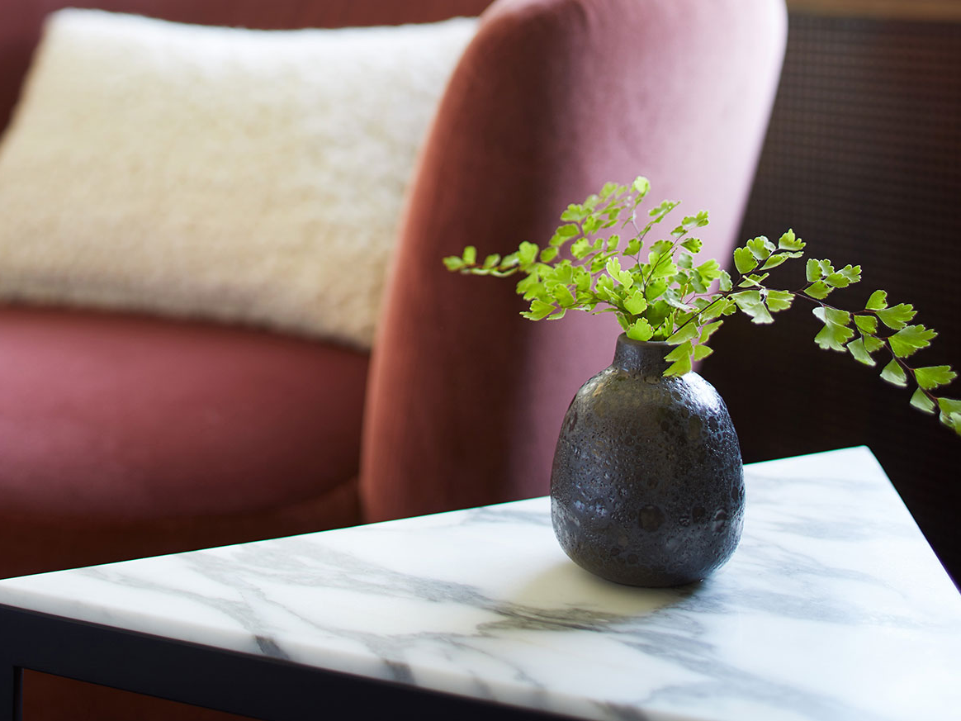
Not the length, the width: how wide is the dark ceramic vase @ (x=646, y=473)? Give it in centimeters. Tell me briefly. Somewhere near 9.3 centimetres.
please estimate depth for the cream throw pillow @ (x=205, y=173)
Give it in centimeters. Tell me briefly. About 153.9 centimetres from the camera.
